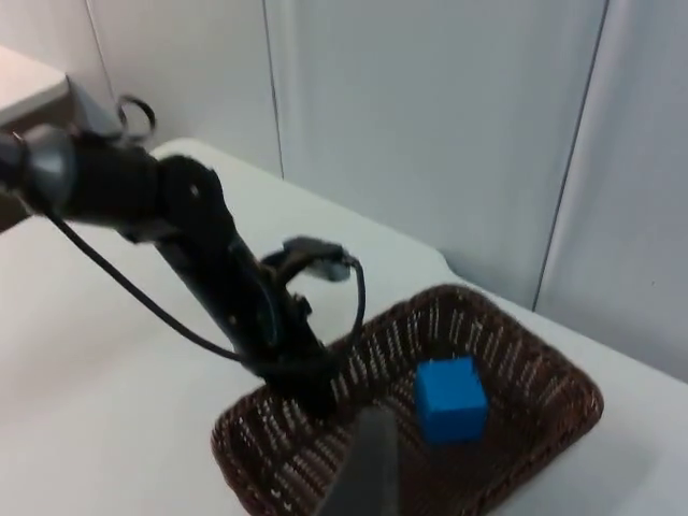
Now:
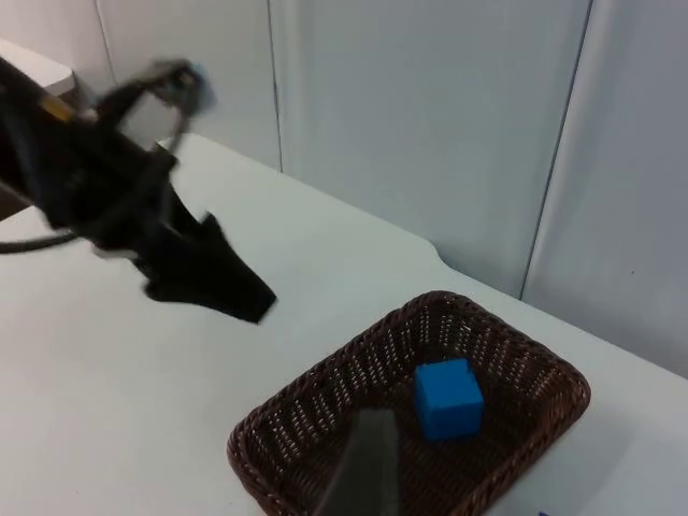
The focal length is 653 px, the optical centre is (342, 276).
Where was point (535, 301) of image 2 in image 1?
[550, 313]
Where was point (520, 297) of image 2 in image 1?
[533, 308]
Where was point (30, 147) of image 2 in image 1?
moved
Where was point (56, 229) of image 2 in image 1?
moved
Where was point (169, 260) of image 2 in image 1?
moved
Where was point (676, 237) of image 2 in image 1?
out of view
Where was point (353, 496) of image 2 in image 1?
on the gripper
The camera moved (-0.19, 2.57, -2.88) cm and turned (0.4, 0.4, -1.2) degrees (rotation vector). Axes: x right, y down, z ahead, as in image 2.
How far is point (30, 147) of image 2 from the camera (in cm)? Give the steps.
Match in image 1: it moved, so can't triangulate
Depth by eye ≈ 33.6 cm
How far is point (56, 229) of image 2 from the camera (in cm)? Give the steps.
Match in image 1: it moved, so can't triangulate
Depth by eye ≈ 36.3 cm
